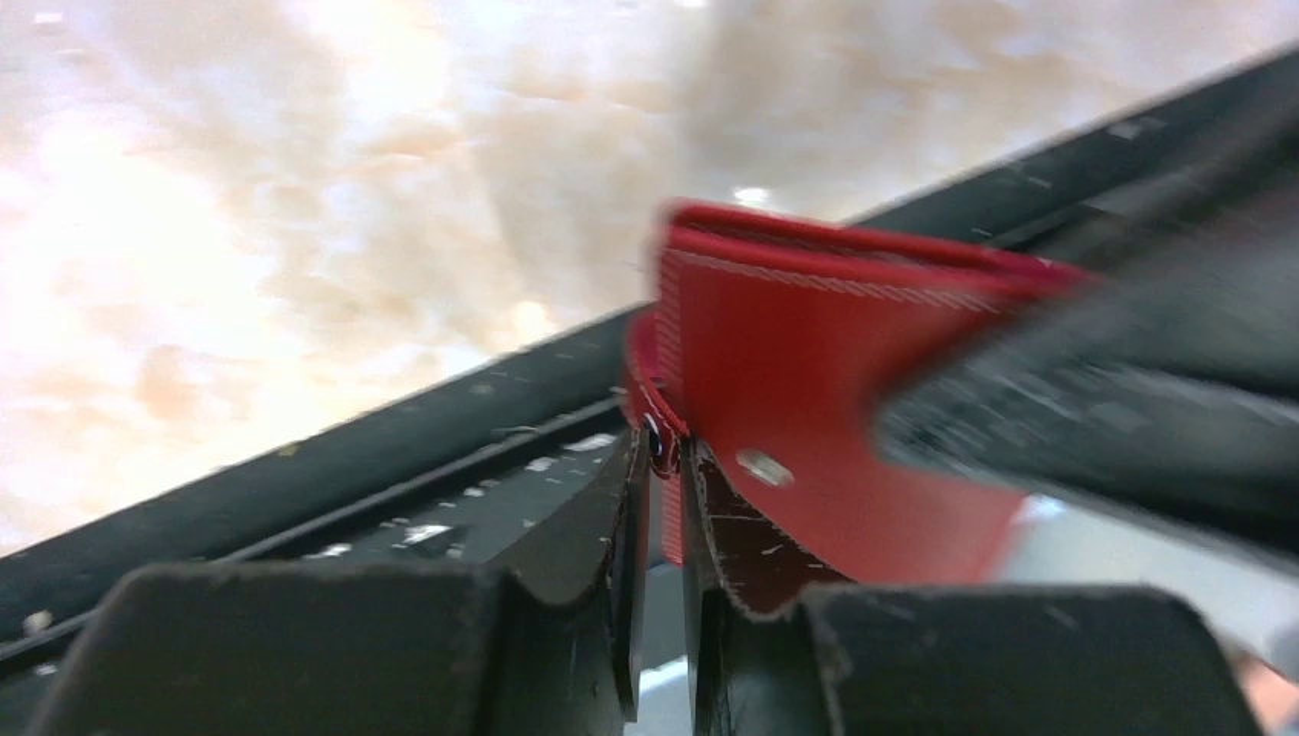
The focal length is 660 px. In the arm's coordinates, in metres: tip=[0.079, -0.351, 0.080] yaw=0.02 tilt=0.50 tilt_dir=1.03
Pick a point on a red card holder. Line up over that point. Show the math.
Red card holder: at (809, 313)
Where the gripper would land: (660, 454)
Error right in the picture ≈ 0.020 m
Error up in the picture ≈ 0.041 m
Picture right, in the arm's axes = (cos(yaw), sin(yaw)) = (cos(0.02), sin(0.02)) = (1.000, 0.020)
Picture up, in the arm's axes = (-sin(yaw), cos(yaw)) = (-0.020, 1.000)
Move = error right × picture right + error up × picture up = 0.020 × (1.000, 0.020) + 0.041 × (-0.020, 1.000) = (0.019, 0.041) m
Target = tip + move = (0.079, -0.351) + (0.019, 0.041) = (0.098, -0.310) m
Distance to move = √(0.019² + 0.041²) = 0.045 m
Lined up before moving (within 0.02 m)? 0.045 ≥ 0.02, so no
